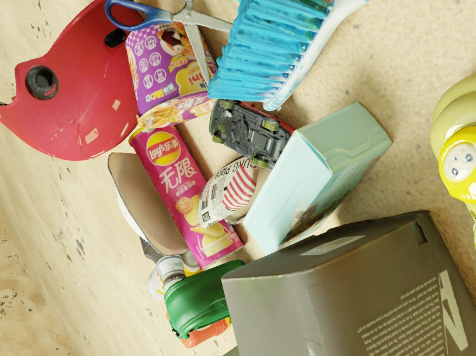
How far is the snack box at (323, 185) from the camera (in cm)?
50.7
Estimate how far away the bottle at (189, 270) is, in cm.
91.4
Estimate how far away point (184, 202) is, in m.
0.713
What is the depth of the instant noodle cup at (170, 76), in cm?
60.5
